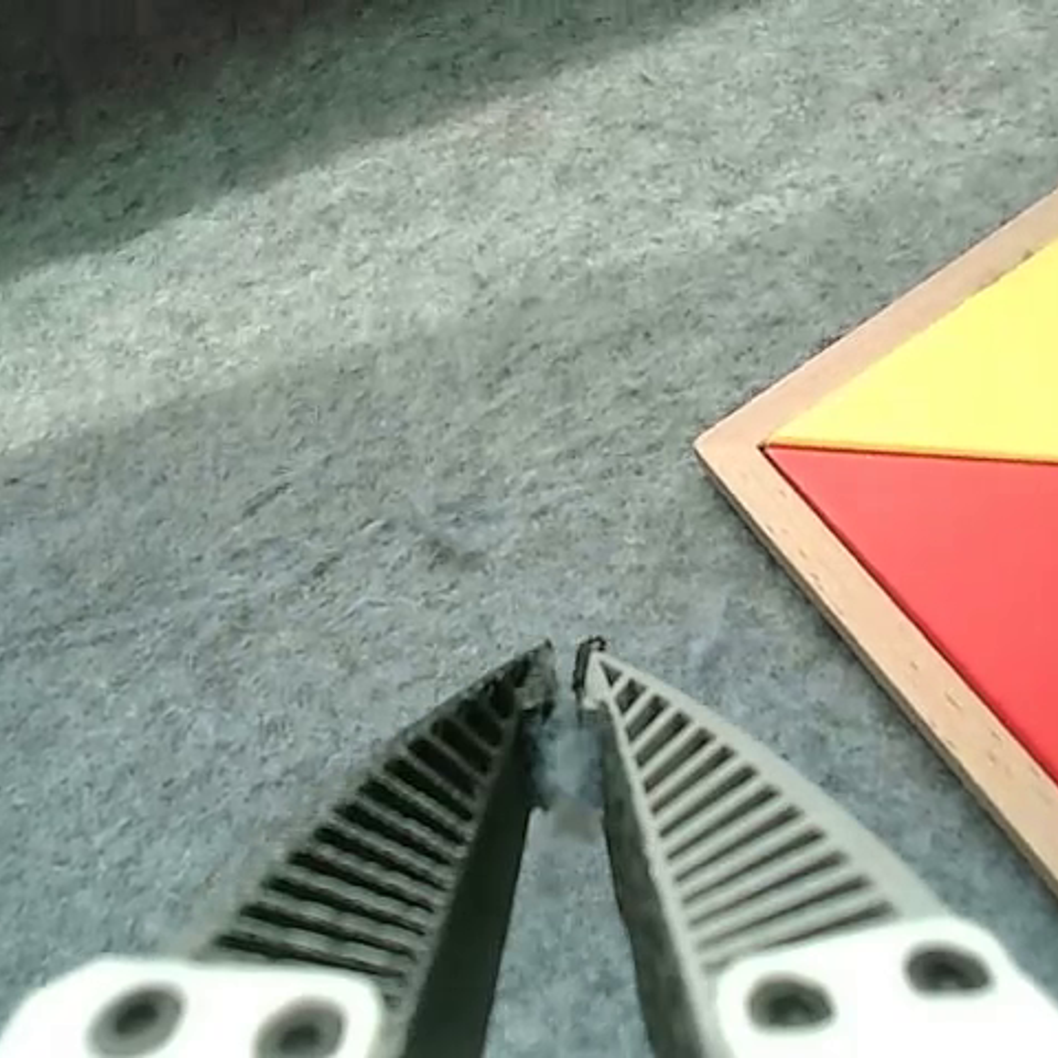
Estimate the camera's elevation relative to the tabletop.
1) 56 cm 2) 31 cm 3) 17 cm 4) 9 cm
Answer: 3
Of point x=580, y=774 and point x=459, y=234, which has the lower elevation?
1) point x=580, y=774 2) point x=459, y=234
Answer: 2
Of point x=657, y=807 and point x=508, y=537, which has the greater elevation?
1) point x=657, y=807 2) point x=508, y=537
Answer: 1
